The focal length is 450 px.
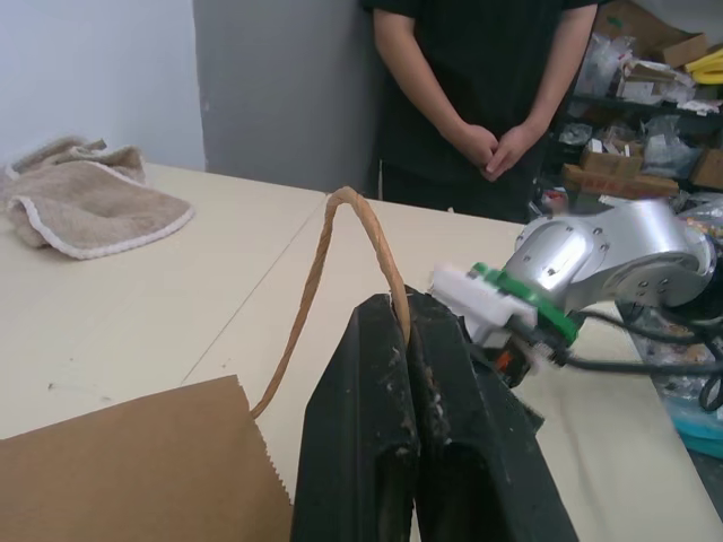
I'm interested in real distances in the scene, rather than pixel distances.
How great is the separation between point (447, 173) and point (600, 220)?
0.681 meters

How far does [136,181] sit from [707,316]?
2.230ft

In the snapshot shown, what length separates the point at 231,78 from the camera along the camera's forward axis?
89.8 centimetres

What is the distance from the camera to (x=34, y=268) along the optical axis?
0.462 meters

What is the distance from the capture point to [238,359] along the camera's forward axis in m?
0.375

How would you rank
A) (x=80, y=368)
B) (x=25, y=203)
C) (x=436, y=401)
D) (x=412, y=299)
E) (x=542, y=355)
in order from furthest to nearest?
(x=25, y=203) → (x=80, y=368) → (x=542, y=355) → (x=412, y=299) → (x=436, y=401)

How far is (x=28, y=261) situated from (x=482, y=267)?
471 mm

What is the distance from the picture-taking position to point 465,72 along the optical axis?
845 millimetres

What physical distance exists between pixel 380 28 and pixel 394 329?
89.1 centimetres

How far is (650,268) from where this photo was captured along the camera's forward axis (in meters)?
0.266

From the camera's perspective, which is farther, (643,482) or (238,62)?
(238,62)

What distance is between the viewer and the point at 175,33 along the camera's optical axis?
80.0 centimetres

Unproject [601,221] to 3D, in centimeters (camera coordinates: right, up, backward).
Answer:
(15.3, 3.2, -28.3)

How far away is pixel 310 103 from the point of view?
0.924m

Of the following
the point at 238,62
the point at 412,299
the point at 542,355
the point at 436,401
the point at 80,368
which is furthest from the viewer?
the point at 238,62

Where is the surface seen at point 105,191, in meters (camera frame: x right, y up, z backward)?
(-0.327, 0.104, -0.566)

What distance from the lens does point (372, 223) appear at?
8.8cm

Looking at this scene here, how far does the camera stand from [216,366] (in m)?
0.367

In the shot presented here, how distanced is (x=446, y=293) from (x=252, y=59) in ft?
2.706

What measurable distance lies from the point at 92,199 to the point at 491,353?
1.721 feet

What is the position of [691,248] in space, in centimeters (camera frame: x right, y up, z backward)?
(19.6, 1.4, -26.3)

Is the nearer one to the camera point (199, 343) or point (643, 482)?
point (643, 482)

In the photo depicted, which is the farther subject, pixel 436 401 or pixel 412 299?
pixel 412 299
